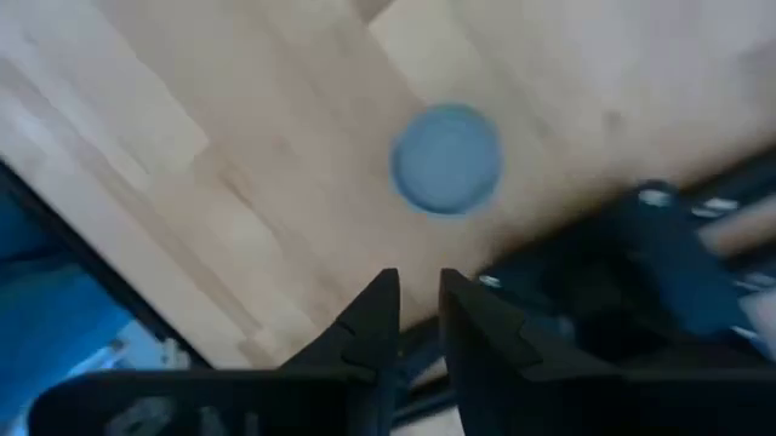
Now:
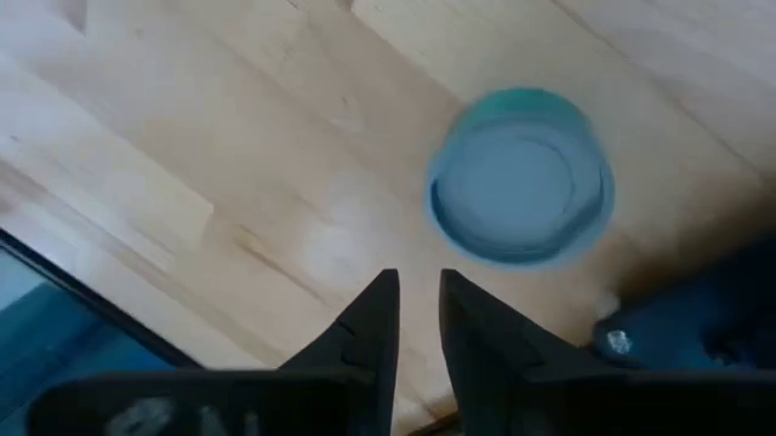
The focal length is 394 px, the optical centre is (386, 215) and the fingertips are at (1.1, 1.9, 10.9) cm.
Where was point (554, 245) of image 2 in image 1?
[461, 206]
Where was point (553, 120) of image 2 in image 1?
[476, 124]
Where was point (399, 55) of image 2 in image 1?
[391, 65]
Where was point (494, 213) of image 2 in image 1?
[429, 177]
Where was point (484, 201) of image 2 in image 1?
[425, 168]
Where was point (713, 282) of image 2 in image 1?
[549, 247]
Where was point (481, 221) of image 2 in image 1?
[420, 182]
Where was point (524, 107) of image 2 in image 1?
[461, 117]
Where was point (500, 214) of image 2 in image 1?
[433, 179]
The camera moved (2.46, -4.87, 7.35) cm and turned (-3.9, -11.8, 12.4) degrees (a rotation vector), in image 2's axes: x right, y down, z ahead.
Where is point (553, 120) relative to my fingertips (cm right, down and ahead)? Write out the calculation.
Same point in image 1: (476, 124)
Lens distortion: small
With the camera's turn undone = (476, 124) rotated by (3.9, 11.8, -12.4) degrees = (542, 60)
Parallax in y = 60 − 120 = -60 px
Pixels from centre = 60 − 215 = -155 px
Depth = (focal length × move down − pixels from centre × move ahead) ÷ parallax = (394 × (-4.87) − (-155) × 7.35) ÷ (-60) = (-1918.78 − (-1139.25)) ÷ (-60) = -779.53 ÷ (-60) = 13.0 cm
Right of the camera = (x − centre x) × depth ÷ focal length = (553 − 386) × 13.0 ÷ 394 = 5.5 cm
Down from the camera = (y − centre y) × depth ÷ focal length = (120 − 215) × 13.0 ÷ 394 = -3.1 cm
From the fingertips = (right, down, depth) − fingertips = (5.5, -3.1, 13.0) − (1.1, 1.9, 10.9) = (4.4, -5.0, 2.1) cm
Between the fingers? no
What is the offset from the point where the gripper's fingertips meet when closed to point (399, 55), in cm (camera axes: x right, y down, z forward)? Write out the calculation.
Same point in image 1: (391, 65)
Lens distortion: small
With the camera's turn undone = (391, 65) rotated by (3.9, 11.8, -12.4) degrees = (437, 24)
Parallax in x = 437 − 399 = 38 px
Pixels from centre = 437 − 386 = 51 px
Depth = (focal length × move right − pixels from centre × move ahead) ÷ parallax = (394 × 2.46 − 51 × 7.35) ÷ 38 = (969.24 − 374.85) ÷ 38 = 594.39 ÷ 38 = 15.6 cm
Right of the camera = (x − centre x) × depth ÷ focal length = (399 − 386) × 15.6 ÷ 394 = 0.5 cm
Down from the camera = (y − centre y) × depth ÷ focal length = (55 − 215) × 15.6 ÷ 394 = -6.3 cm
From the fingertips = (right, down, depth) − fingertips = (0.5, -6.3, 15.6) − (1.1, 1.9, 10.9) = (-0.6, -8.2, 4.7) cm
Between the fingers? no
